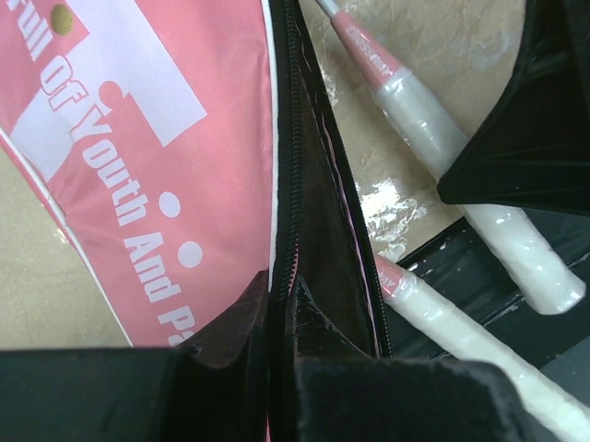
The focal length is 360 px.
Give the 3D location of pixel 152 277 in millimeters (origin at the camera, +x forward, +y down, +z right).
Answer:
(203, 30, -84)

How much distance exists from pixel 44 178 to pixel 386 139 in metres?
0.207

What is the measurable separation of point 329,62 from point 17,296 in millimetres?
238

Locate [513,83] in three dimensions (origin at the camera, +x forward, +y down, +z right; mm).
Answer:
(129, -51, 78)

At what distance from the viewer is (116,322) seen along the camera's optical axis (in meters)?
0.223

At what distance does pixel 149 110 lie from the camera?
19.5 cm

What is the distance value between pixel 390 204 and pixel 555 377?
167mm

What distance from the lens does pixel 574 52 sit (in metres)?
0.106

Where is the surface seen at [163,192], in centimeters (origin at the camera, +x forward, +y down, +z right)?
(19.8, -1.7, -7.6)

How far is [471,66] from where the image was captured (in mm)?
225

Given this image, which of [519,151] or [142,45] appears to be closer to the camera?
[519,151]

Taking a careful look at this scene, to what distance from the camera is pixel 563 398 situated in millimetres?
221

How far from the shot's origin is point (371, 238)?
0.232m

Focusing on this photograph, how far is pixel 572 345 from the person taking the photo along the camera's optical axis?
0.243m

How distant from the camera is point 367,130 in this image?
8.82 inches

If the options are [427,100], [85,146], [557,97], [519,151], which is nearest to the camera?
[557,97]

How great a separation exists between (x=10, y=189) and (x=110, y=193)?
0.061m

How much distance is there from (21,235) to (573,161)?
0.932 feet

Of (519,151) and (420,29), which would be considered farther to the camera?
(420,29)

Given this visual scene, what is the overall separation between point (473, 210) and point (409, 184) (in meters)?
0.044

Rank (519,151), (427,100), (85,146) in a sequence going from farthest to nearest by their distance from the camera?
(85,146) > (427,100) > (519,151)

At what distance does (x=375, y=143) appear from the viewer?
0.225 meters

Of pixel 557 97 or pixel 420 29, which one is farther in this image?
pixel 420 29
